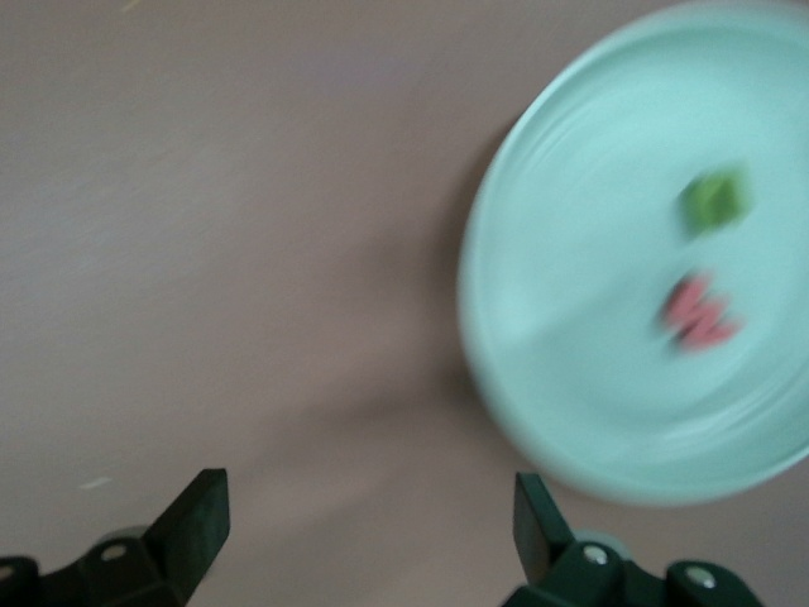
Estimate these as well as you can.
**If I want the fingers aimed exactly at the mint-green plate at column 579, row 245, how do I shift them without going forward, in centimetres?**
8.5 right / 7.9 up

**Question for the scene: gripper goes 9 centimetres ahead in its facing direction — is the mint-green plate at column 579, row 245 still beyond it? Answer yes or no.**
No

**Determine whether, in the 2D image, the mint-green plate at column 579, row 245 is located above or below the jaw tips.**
Above

